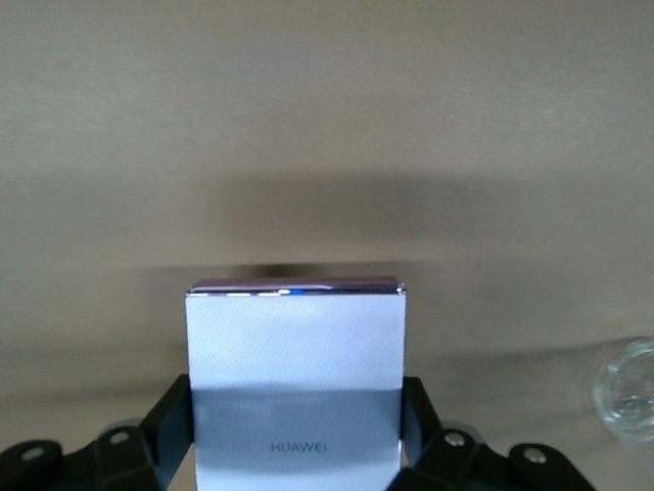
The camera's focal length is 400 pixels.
**Question:** How far from the camera would you say the flat pale lavender phone at 296,380 is? (Use "unknown" if it's out of view.)
**Answer:** ~13.1 cm.

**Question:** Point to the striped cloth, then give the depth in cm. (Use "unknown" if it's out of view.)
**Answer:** unknown

**Question:** Could you work out the distance between the spot at 136,309 and the spot at 299,85?
**Answer:** ~12.3 cm.

